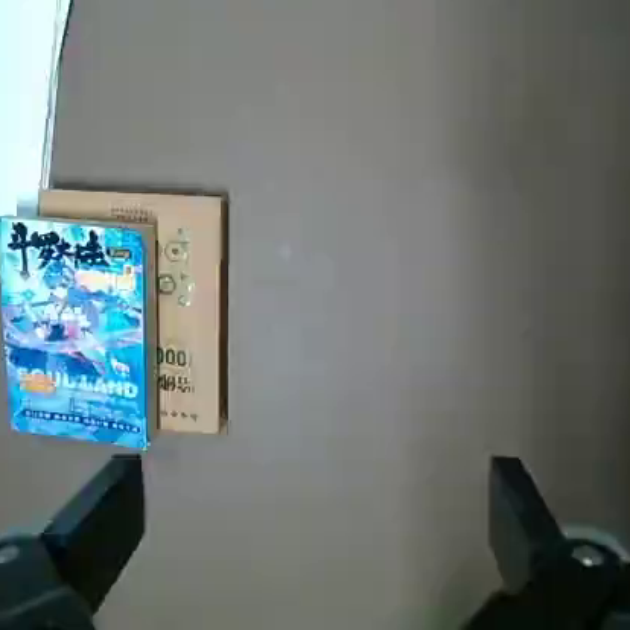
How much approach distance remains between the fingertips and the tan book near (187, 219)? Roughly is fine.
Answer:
38 cm along the approach axis.
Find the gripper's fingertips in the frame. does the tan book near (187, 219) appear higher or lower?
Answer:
The tan book near (187, 219) is higher in the frame.
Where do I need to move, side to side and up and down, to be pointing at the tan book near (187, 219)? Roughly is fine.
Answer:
Needs 15 cm to the left and 5 cm up to point at the tan book near (187, 219).
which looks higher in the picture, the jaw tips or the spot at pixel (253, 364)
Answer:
The spot at pixel (253, 364) is higher in the picture.
